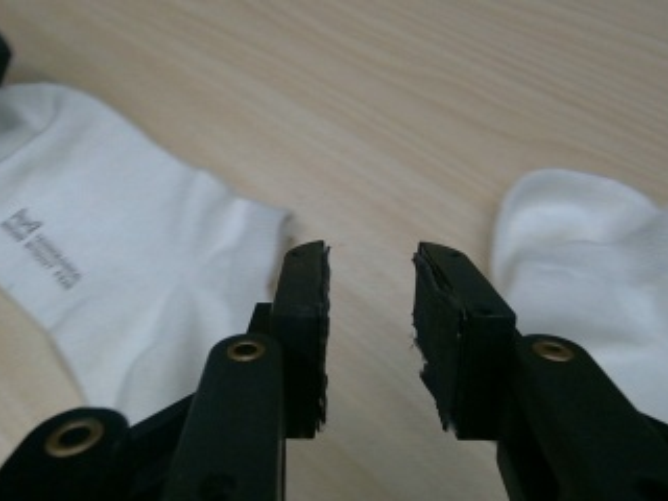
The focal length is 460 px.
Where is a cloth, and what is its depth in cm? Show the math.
Position in the image: (105, 232)
Opposite edges: (36, 316), (143, 135)
Size in pixels = sqrt((143 - 36)**2 + (316 - 135)**2) = 210 px
True size ~ 8.5 cm
Distance = focal length * true size / size in pixels = 460 * 8.5 / 210 = 18.6 cm
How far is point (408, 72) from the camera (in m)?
0.22
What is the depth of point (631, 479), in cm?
4.6
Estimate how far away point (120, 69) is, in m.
0.23
